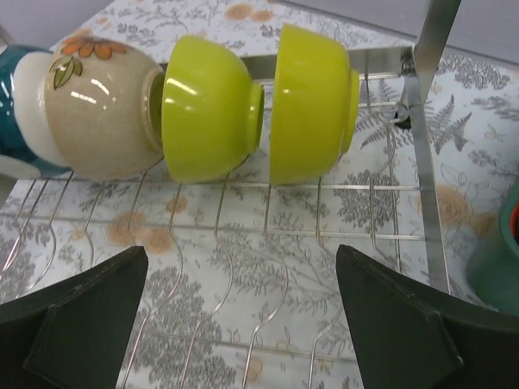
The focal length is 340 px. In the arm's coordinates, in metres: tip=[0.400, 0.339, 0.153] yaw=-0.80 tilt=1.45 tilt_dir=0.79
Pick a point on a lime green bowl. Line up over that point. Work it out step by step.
Lime green bowl: at (213, 103)
Spot straight below the gripper: (275, 328)
Offset right in the image ≈ -0.021 m
Offset up in the image ≈ 0.115 m
Image right, in the arm's axes = (cos(yaw), sin(yaw)) = (cos(-0.80), sin(-0.80)) = (0.697, -0.717)
Image up, in the arm's axes = (-sin(yaw), cos(yaw)) = (0.717, 0.697)
Move = offset right × image right + offset up × image up = -0.021 × (0.697, -0.717) + 0.115 × (0.717, 0.697) = (0.068, 0.095) m
New position = tip + move = (0.400, 0.339) + (0.068, 0.095) = (0.468, 0.434) m
Distance to move = √(0.068² + 0.095²) = 0.117 m
Lined up to begin with (within 0.02 m)? 0.117 ≥ 0.02, so no
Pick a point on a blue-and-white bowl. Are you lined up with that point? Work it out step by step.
Blue-and-white bowl: at (8, 129)
Spot straight below the gripper: (275, 328)
Offset right in the image ≈ -0.181 m
Offset up in the image ≈ 0.122 m
Image right, in the arm's axes = (cos(yaw), sin(yaw)) = (cos(-0.80), sin(-0.80)) = (0.697, -0.717)
Image up, in the arm's axes = (-sin(yaw), cos(yaw)) = (0.717, 0.697)
Move = offset right × image right + offset up × image up = -0.181 × (0.697, -0.717) + 0.122 × (0.717, 0.697) = (-0.039, 0.215) m
New position = tip + move = (0.400, 0.339) + (-0.039, 0.215) = (0.361, 0.554) m
Distance to move = √((-0.039)² + 0.215²) = 0.219 m
Lined up (within 0.02 m)? 0.219 ≥ 0.02, so no
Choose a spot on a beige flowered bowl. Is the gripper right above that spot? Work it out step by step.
Beige flowered bowl: at (103, 85)
Spot straight below the gripper: (275, 328)
Offset right in the image ≈ -0.096 m
Offset up in the image ≈ 0.132 m
Image right, in the arm's axes = (cos(yaw), sin(yaw)) = (cos(-0.80), sin(-0.80)) = (0.697, -0.717)
Image up, in the arm's axes = (-sin(yaw), cos(yaw)) = (0.717, 0.697)
Move = offset right × image right + offset up × image up = -0.096 × (0.697, -0.717) + 0.132 × (0.717, 0.697) = (0.028, 0.161) m
New position = tip + move = (0.400, 0.339) + (0.028, 0.161) = (0.428, 0.500) m
Distance to move = √(0.028² + 0.161²) = 0.163 m
Lined up (within 0.02 m)? 0.163 ≥ 0.02, so no
